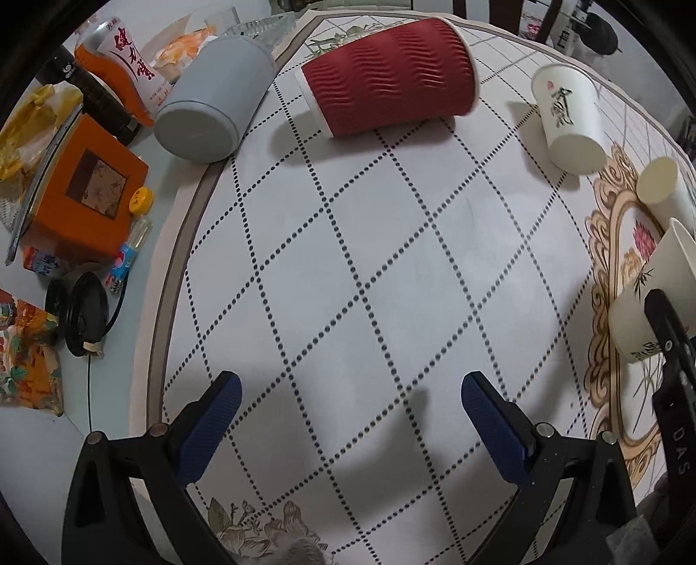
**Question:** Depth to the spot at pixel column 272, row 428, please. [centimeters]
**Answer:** ~14.6 cm.

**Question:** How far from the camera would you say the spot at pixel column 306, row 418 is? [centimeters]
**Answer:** ~14.5 cm.

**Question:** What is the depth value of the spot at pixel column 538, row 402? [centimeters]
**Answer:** ~12.8 cm.

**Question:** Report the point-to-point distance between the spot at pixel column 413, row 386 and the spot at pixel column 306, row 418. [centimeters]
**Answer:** ~6.6 cm.

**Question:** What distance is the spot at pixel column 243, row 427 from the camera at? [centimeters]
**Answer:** ~14.8 cm.

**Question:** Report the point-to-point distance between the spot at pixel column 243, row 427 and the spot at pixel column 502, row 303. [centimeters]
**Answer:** ~18.2 cm.

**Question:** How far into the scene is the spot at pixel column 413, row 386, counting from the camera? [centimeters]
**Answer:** ~14.2 cm.

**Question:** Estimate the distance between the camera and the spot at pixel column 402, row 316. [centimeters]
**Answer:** ~15.1 cm.

